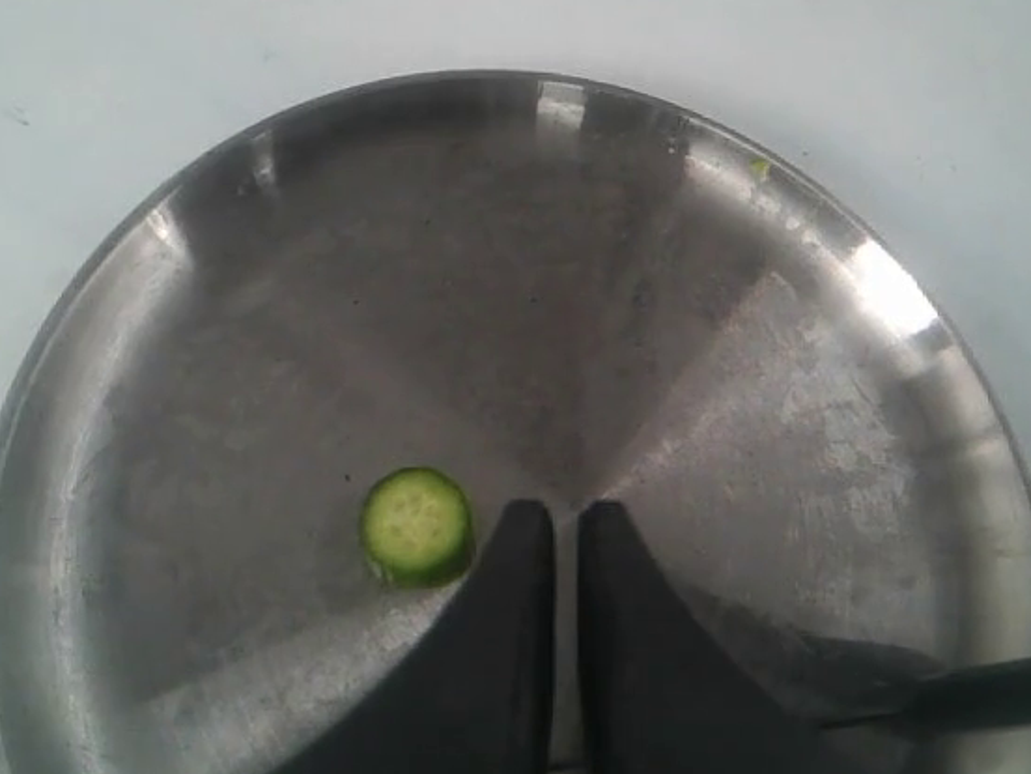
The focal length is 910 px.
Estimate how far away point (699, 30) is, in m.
0.334
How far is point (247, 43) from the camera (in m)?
0.277
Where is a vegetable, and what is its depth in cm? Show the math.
Pixel: (419, 526)
Edges: (417, 468), (417, 587)
Size in pixels = 587 - 468 = 119 px
Actual size ≈ 2.8 cm
Depth = focal length × actual size / size in pixels = 910 × 2.8 / 119 = 21.4 cm
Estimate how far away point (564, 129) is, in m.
0.275
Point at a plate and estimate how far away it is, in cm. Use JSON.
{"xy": [243, 290], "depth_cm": 23.5}
